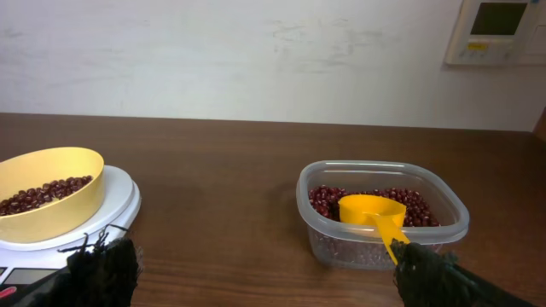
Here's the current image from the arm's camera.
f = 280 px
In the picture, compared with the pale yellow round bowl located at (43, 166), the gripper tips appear lower.
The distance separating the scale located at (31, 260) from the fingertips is 11.5 inches.
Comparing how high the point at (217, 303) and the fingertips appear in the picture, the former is lower.
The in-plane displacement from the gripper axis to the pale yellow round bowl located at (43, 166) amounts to 10.5 inches to the left and 3.0 inches down.
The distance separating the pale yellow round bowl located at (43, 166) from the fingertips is 13.7 inches.
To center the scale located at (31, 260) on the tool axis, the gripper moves 9.1 inches to the left and 5.2 inches down.
